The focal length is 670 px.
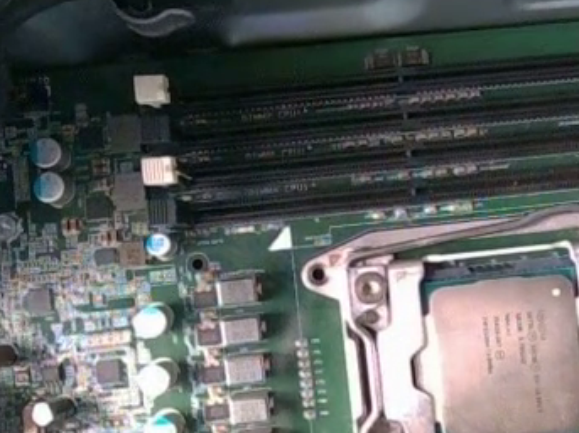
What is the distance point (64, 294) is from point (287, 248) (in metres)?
0.061

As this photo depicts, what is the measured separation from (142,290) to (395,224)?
7.1 centimetres

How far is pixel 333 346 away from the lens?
0.179 m

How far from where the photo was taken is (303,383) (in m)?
0.179

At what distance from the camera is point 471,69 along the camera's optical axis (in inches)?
7.08

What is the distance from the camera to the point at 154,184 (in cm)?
17.1

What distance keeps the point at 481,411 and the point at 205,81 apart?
116 millimetres

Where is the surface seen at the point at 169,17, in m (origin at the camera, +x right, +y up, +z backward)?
(-0.028, 0.047, -0.164)

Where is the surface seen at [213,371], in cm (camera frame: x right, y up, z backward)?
(-2.0, -4.2, -18.0)

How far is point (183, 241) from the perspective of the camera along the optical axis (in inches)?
7.27

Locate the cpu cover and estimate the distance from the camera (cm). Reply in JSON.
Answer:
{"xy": [387, 344], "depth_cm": 17.3}

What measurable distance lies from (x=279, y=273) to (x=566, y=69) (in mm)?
96

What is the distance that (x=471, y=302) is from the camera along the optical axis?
0.170 m

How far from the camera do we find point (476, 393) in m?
0.168

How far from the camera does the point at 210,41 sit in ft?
0.618
